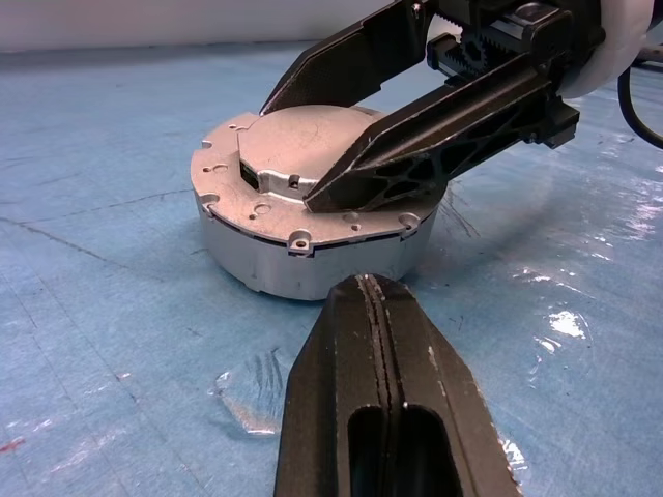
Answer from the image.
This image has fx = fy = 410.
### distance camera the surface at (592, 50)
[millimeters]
about 127 mm

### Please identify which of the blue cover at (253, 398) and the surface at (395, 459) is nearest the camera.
the surface at (395, 459)

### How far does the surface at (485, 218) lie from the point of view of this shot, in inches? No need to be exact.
about 8 in

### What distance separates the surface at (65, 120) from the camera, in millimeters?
about 288 mm

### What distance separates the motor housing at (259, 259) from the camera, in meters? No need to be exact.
about 0.13 m

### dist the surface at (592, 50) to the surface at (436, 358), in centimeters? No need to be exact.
about 12 cm

